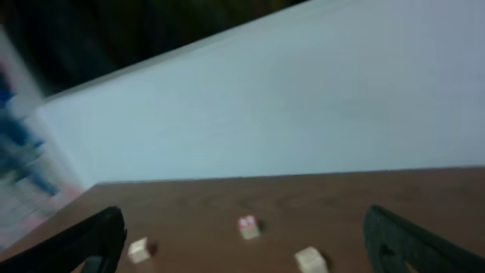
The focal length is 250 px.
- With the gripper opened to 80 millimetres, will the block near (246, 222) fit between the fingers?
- Yes.
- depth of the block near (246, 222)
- ~48.1 centimetres.
